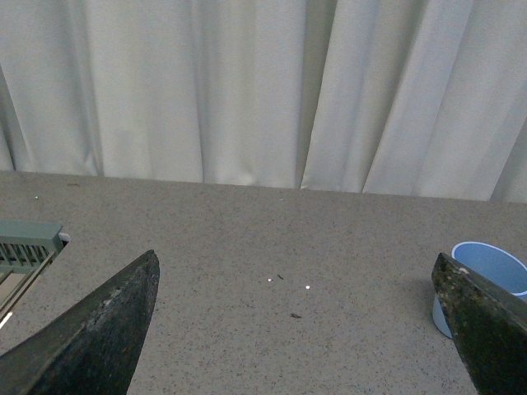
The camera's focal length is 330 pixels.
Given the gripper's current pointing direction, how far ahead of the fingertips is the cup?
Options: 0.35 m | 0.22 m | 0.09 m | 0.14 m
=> 0.22 m
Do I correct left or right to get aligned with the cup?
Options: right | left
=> right
